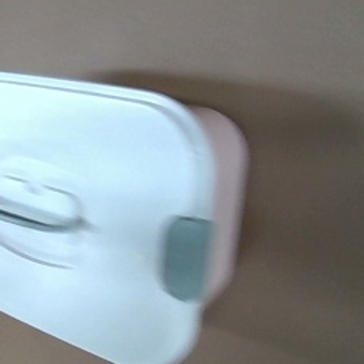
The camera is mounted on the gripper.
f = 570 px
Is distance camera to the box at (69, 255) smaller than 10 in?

No.

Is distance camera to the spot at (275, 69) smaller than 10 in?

No.

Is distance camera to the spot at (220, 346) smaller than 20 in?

No.

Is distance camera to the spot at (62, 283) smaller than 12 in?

No.

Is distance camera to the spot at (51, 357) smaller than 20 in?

No.

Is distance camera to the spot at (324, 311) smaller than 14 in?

No.

